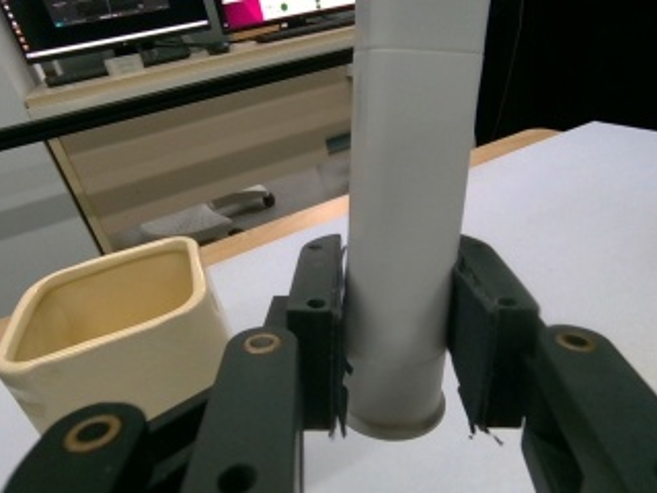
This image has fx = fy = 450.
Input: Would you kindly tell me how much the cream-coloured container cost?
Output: I'm afraid I can't tell what the container cost from a photo.
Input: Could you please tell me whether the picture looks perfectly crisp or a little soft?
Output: The picture looks a little soft, without much fine detail.
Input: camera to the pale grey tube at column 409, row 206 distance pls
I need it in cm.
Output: 8.5 cm.
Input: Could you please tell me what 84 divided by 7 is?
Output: 84 divided by 7 is 12.
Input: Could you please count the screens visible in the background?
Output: There are two screens visible in the background.
